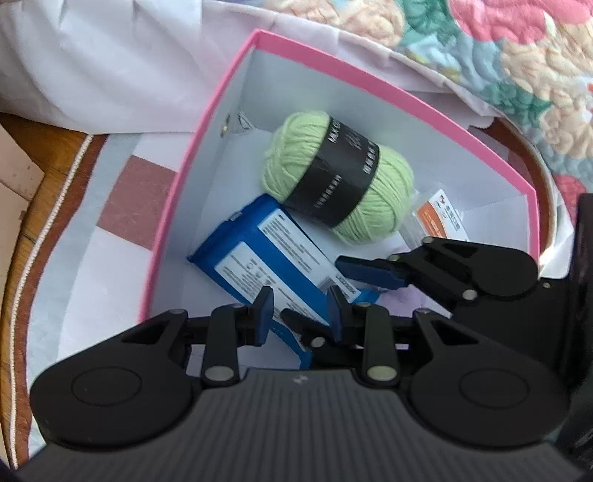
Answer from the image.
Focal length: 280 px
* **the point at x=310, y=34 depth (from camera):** 166 mm
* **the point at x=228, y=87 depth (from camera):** 133 mm
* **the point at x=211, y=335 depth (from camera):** 78 mm
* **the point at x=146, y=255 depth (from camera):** 193 mm
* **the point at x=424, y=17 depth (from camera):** 143 mm
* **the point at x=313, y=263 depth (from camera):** 205 mm
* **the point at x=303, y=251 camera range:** 206 mm
